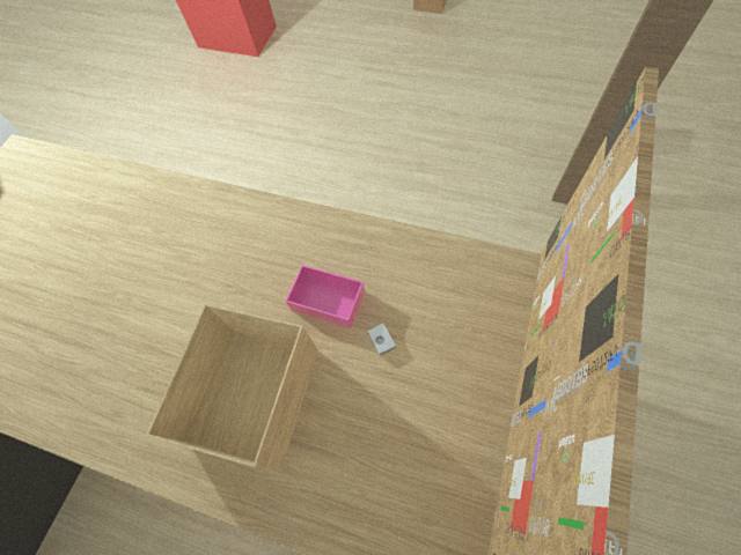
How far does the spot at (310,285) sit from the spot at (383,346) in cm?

28.1

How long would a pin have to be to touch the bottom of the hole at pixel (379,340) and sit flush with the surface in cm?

1.9

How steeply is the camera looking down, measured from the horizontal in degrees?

64

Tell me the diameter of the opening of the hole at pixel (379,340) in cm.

2.4

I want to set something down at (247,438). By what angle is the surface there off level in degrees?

0

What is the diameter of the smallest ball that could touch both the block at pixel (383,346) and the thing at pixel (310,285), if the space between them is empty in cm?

4.8

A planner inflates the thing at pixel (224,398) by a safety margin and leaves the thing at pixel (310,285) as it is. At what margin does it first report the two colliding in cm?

8.4

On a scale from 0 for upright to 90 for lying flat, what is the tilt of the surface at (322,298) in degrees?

90

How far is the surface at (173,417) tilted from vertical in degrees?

0

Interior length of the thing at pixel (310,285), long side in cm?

17.1

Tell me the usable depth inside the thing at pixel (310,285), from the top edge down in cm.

5.9

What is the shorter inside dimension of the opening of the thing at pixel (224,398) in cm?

23.6

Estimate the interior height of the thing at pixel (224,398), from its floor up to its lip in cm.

19.3

